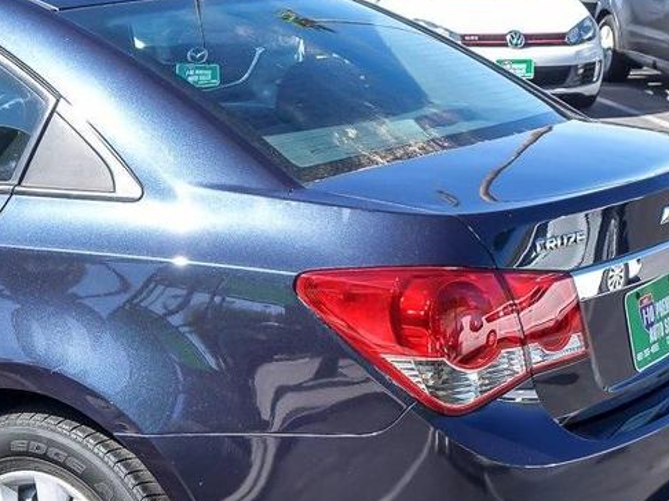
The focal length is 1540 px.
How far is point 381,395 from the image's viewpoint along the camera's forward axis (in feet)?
9.16

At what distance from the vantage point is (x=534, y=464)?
2.84m

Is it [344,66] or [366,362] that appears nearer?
[366,362]

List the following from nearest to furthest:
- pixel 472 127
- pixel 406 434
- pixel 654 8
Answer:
pixel 406 434, pixel 472 127, pixel 654 8

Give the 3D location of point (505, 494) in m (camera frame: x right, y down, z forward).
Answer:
(0.31, 0.45, 2.82)

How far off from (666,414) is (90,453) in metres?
1.19

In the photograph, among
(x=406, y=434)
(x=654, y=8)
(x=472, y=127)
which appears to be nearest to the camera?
(x=406, y=434)

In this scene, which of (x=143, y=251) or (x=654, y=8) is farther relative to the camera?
(x=654, y=8)

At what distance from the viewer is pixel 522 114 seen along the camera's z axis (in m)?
3.90

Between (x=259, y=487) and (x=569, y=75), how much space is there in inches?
418

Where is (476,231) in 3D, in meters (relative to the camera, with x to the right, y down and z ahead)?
(0.26, -0.03, 2.87)

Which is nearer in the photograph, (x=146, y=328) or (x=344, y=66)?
(x=146, y=328)

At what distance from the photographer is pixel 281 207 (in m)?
2.95

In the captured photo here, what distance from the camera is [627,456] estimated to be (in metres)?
3.03

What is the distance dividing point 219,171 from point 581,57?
34.2 ft

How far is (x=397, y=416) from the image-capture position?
110 inches

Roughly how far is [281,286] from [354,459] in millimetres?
346

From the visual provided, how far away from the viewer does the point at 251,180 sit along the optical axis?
9.92ft

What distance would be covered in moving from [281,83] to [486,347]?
3.20 feet

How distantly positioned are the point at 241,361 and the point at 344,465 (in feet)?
0.90

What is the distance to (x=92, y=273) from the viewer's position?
302cm

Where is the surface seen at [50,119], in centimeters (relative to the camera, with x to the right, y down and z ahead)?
(-60, -28, 323)

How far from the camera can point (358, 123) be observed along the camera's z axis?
350 centimetres
